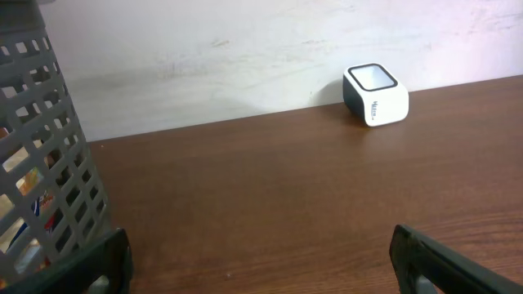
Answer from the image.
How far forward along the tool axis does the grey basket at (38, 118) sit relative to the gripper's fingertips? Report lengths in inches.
It's 5.8 in.

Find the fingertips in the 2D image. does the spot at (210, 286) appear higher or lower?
In the 2D image, the spot at (210, 286) appears lower than the fingertips.

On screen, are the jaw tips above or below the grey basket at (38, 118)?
The jaw tips appear below the grey basket at (38, 118) in the picture.

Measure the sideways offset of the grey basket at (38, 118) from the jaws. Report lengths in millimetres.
Approximately 195 mm left.

